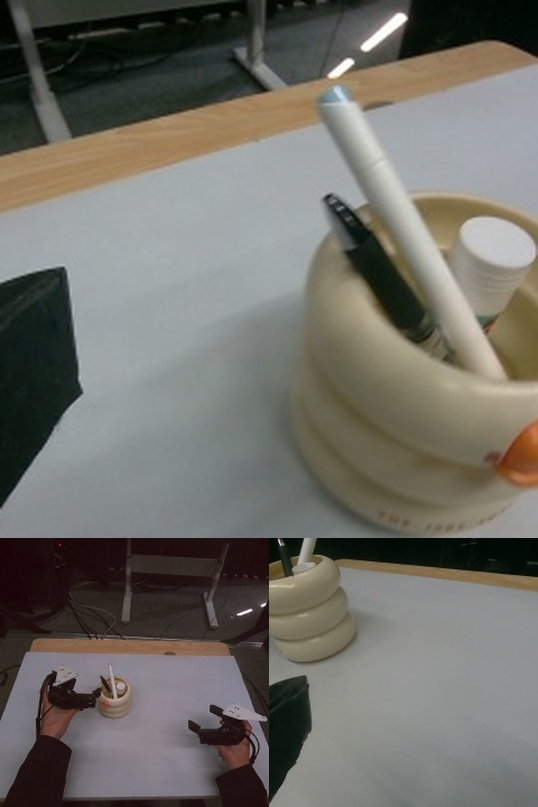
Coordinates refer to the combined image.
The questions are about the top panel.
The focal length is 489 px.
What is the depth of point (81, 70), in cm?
178.1
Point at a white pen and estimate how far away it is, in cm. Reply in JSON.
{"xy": [404, 225], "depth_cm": 15.6}
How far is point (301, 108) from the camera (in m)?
0.454
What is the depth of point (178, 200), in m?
0.322
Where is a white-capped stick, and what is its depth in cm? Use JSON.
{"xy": [492, 259], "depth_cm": 15.6}
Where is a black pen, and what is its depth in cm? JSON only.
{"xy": [373, 269], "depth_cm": 14.4}
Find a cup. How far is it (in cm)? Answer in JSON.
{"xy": [398, 415], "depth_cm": 13.5}
